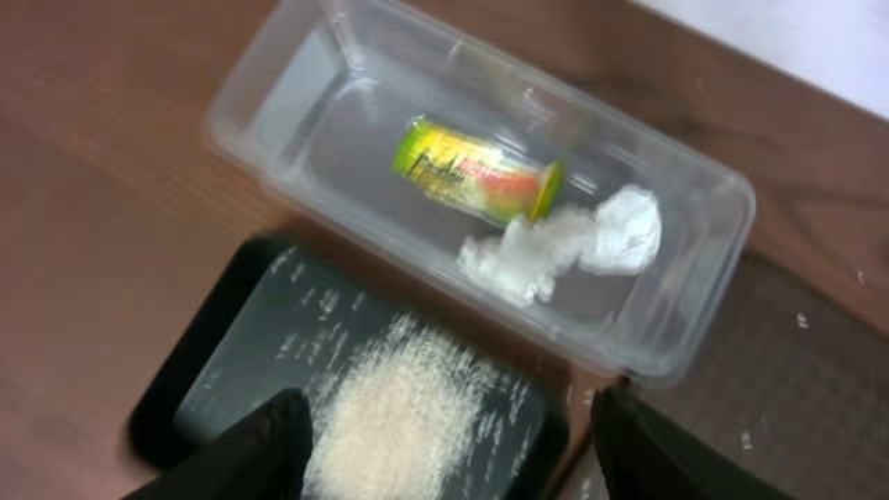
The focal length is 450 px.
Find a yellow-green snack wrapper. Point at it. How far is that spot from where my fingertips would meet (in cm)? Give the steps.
Where the fingertips would meet: at (443, 410), depth ≈ 9.5 cm
Yellow-green snack wrapper: at (461, 168), depth ≈ 36.5 cm
Forward = object depth - fingertip depth = 36.5 - 9.5 = 27.0 cm
Right of the fingertips ≈ 1.2 cm
Down from the fingertips ≈ -10.0 cm
Total distance = √(forward² + right² + down²) = √(27.0² + 1.2² + (-10.0)²) = 28.8 cm
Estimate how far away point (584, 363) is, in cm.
35.1
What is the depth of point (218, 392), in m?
0.352
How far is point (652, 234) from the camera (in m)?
0.330
